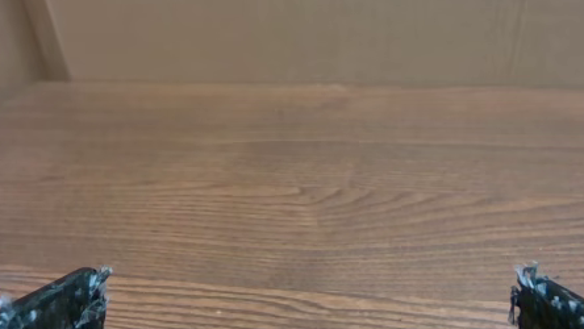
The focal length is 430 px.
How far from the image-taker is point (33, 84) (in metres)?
0.697

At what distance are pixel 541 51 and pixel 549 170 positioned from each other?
8.74 inches

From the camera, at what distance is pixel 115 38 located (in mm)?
652

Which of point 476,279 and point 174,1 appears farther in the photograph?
point 174,1

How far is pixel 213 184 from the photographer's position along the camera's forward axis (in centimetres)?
42.6

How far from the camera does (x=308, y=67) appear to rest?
61.5 cm

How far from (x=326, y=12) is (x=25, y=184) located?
1.339 ft

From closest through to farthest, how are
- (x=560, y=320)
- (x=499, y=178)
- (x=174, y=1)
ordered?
(x=560, y=320), (x=499, y=178), (x=174, y=1)

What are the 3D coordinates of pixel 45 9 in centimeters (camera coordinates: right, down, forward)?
(-36.9, -23.2, 65.0)

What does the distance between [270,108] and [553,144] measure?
336 mm

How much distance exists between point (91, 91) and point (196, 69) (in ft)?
0.533

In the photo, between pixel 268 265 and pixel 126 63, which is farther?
pixel 126 63

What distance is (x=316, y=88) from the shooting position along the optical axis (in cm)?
60.6

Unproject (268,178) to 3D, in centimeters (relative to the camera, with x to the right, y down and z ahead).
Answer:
(-2.2, 1.3, 42.9)

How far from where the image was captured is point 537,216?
0.349 m

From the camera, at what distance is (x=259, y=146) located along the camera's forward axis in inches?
18.94

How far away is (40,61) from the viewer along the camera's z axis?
0.700m

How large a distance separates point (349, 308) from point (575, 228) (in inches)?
7.90

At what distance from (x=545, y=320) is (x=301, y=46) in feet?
1.817

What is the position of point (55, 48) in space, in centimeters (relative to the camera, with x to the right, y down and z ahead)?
(-36.8, -18.3, 68.1)

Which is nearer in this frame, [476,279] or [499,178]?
[476,279]

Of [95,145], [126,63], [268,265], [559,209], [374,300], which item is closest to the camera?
[374,300]

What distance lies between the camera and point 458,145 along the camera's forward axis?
452 millimetres
